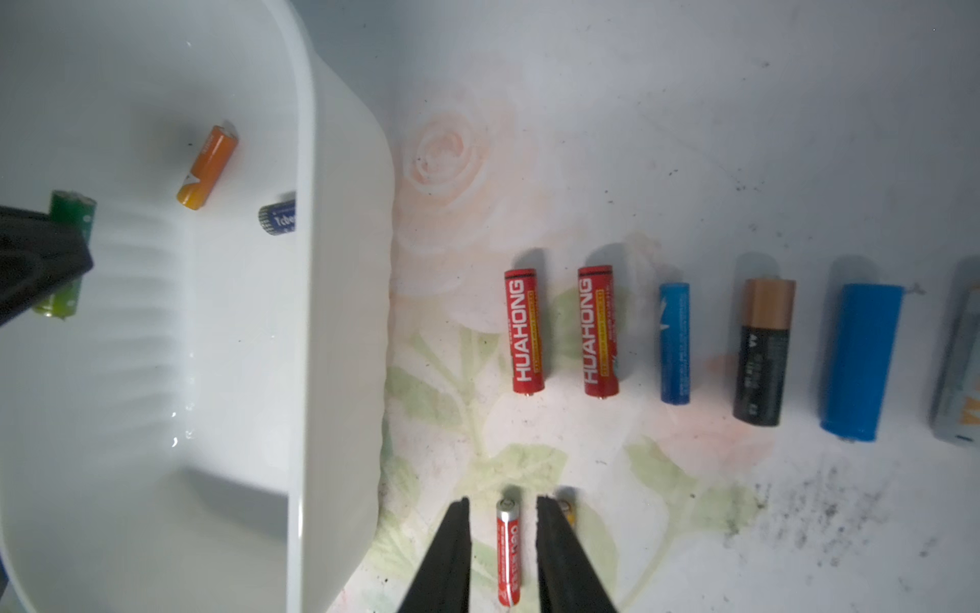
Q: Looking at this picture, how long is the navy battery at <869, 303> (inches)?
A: 1.9 inches
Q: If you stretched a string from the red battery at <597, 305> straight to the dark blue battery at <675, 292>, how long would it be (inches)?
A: 1.1 inches
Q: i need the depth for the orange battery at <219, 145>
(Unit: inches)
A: 6.8 inches
